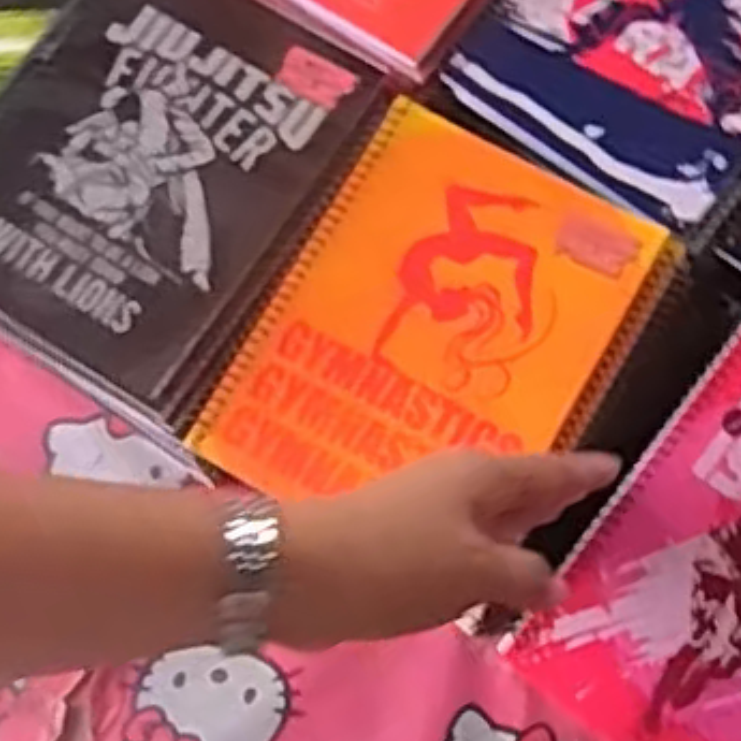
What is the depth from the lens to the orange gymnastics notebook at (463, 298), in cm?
56.1
